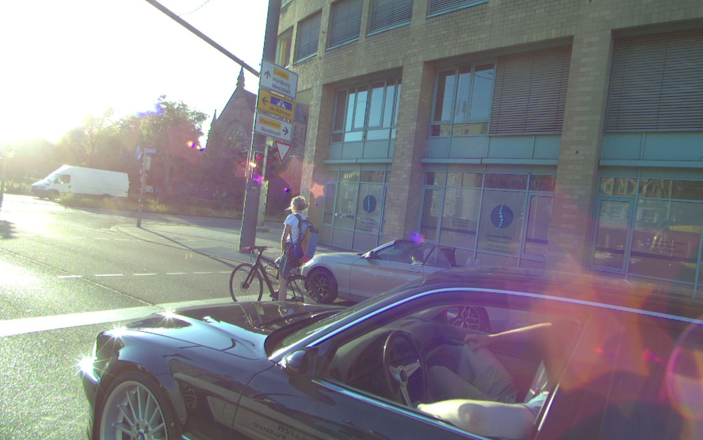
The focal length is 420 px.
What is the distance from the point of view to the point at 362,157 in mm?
17107

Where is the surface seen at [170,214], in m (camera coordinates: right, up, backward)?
(-13.50, 0.37, -30.86)

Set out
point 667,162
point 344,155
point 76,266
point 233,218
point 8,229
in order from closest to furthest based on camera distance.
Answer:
point 76,266 → point 667,162 → point 8,229 → point 344,155 → point 233,218

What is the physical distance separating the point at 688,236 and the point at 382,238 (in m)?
9.11

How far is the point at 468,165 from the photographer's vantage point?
13.8 m

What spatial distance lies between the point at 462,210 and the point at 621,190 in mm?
5061

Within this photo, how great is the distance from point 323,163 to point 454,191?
6.69 m

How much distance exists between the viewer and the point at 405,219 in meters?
14.4

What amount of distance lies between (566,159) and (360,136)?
1018 cm

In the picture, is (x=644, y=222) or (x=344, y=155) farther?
(x=344, y=155)

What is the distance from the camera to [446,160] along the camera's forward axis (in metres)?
14.0

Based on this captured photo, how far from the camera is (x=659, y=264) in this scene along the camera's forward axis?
10553mm

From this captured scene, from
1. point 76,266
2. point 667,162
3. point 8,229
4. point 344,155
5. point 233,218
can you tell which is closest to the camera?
point 76,266

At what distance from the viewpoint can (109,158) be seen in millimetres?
70824

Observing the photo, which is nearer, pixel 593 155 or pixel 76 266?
pixel 76 266

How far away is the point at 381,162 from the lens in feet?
52.2

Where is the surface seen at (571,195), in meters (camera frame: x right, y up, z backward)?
(5.80, 0.62, -11.05)

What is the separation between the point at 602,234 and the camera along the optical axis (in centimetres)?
1128

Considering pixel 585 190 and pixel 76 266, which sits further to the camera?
pixel 585 190

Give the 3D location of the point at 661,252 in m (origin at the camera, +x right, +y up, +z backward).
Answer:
(7.79, -0.79, -10.54)

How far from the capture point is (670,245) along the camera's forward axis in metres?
10.4

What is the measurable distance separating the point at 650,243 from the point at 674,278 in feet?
3.14

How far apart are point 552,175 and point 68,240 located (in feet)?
45.5
